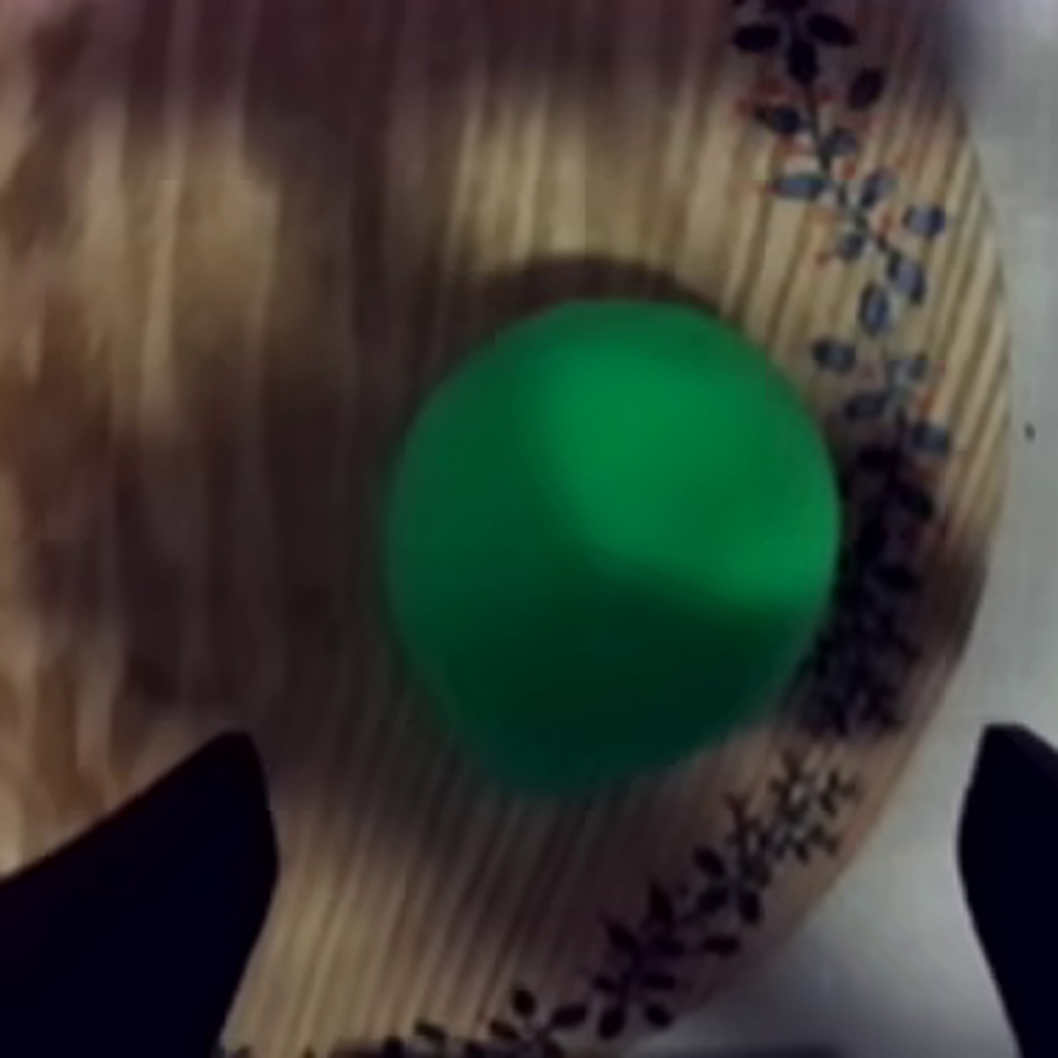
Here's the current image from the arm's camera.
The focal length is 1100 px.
The breadth of the pear is about 6.0 centimeters.
Of the board and the pear, the one sitting further away is the board.
